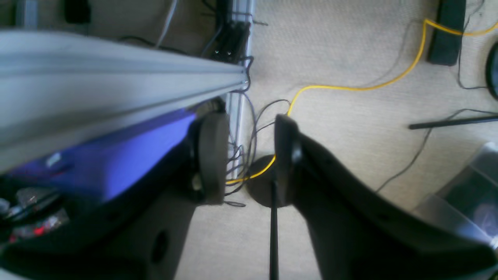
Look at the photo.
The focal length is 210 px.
**What is the true 3D distance from the spot at <392, 187> to the spot at <372, 123>?**
Straight line: 15.1cm.

**What's the depth to the spot at <392, 187>?**
Estimated at 44.7cm.

**From the viewpoint of this shot, is the spot at <464, 99> under 17cm away?**
Nope.

**how far between the spot at <343, 103> and the spot at <351, 57>**
They're about 8.2cm apart.

**How long would a straight line from the spot at <464, 99> to the spot at <432, 145> be?**
About 9.4cm.

**The spot at <343, 103> — depth?**
40.7cm.

